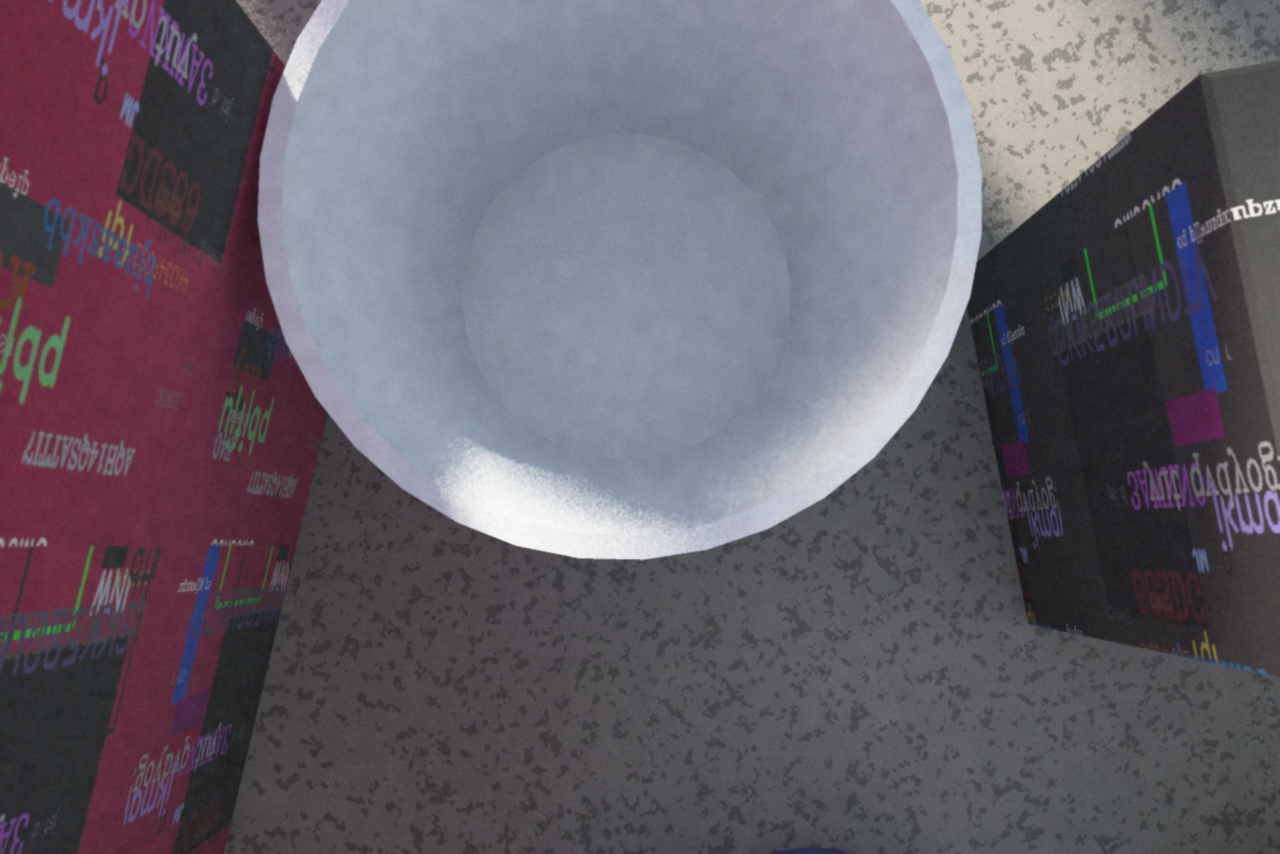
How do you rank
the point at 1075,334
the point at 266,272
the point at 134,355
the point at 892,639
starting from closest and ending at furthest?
1. the point at 134,355
2. the point at 266,272
3. the point at 1075,334
4. the point at 892,639

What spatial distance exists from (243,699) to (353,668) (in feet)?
0.07

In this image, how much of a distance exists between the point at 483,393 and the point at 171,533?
7.6cm

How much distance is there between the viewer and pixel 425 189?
0.25 m

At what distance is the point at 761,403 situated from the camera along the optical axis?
266 millimetres

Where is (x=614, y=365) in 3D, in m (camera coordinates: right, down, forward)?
(-0.004, -0.011, 0.276)

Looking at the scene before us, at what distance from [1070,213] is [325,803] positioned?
0.523 ft

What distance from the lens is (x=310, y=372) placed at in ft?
0.64

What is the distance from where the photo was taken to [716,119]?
26.4 cm

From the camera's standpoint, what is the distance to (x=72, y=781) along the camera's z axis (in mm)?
184

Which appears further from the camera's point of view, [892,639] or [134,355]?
[892,639]

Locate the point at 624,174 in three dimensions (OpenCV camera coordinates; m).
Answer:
(-0.003, -0.044, 0.278)

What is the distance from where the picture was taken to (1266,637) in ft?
0.55

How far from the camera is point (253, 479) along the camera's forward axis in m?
0.24

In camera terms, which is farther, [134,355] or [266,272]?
[266,272]

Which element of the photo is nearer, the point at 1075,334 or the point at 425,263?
the point at 1075,334

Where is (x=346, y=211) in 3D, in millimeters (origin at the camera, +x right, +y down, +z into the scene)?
(-41, -30, 220)

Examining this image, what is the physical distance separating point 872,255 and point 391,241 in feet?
0.24

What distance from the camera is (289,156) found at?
0.20 metres

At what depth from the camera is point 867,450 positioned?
0.20m

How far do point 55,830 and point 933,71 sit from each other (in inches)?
5.50

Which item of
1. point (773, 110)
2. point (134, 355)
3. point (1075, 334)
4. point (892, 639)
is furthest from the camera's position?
point (892, 639)

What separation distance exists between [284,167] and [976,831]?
164 mm
